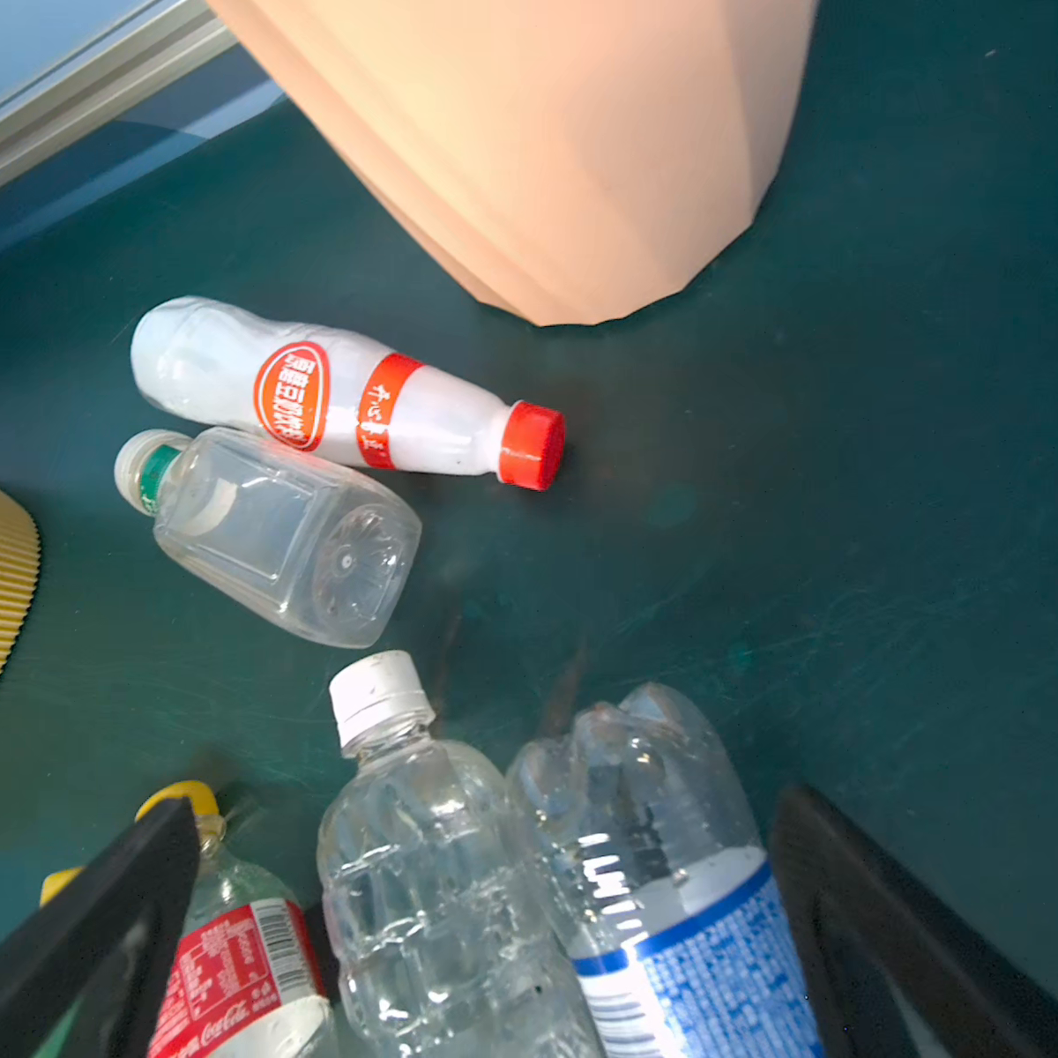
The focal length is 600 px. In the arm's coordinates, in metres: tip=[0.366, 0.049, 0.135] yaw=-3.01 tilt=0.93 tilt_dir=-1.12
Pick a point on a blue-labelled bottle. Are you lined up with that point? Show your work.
Blue-labelled bottle: at (671, 880)
Where the gripper would land, going straight down: (563, 796)
Offset right in the picture: about 0.024 m
Offset up in the picture: about -0.016 m
Picture right, in the arm's axes = (cos(yaw), sin(yaw)) = (cos(-3.01), sin(-3.01)) = (-0.991, -0.131)
Picture up, in the arm's axes = (-sin(yaw), cos(yaw)) = (0.131, -0.991)
Move = offset right * picture right + offset up * picture up = 0.024 * (-0.991, -0.131) + (-0.016) * (0.131, -0.991) = (-0.026, 0.013) m
New position = tip + move = (0.366, 0.049) + (-0.026, 0.013) = (0.340, 0.062) m
Length of the move = sqrt((-0.026)^2 + 0.013^2) = 0.029 m
Lined up (within 0.02 m)? 0.029 >= 0.02, so no
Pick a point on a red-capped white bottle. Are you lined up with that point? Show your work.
Red-capped white bottle: at (340, 395)
Where the gripper would land, going straight down: (563, 796)
Offset right in the picture: about -0.082 m
Offset up in the picture: about 0.134 m
Picture right, in the arm's axes = (cos(yaw), sin(yaw)) = (cos(-3.01), sin(-3.01)) = (-0.991, -0.131)
Picture up, in the arm's axes = (-sin(yaw), cos(yaw)) = (0.131, -0.991)
Move = offset right * picture right + offset up * picture up = -0.082 * (-0.991, -0.131) + 0.134 * (0.131, -0.991) = (0.099, -0.122) m
New position = tip + move = (0.366, 0.049) + (0.099, -0.122) = (0.465, -0.073) m
Length of the move = sqrt(0.099^2 + (-0.122)^2) = 0.157 m
Lined up (within 0.02 m)? 0.157 >= 0.02, so no
